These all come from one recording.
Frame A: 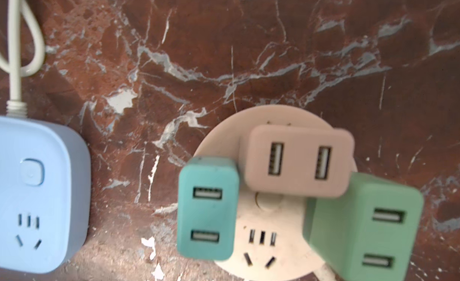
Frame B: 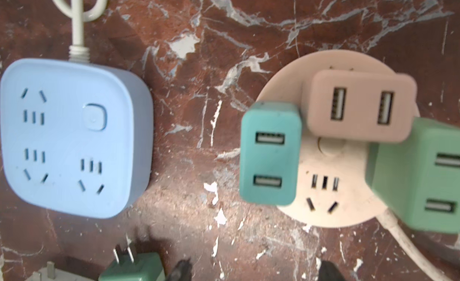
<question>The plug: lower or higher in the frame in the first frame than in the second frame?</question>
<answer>Lower</answer>
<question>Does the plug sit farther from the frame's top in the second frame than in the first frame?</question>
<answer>No</answer>
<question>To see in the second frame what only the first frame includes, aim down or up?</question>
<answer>Up</answer>
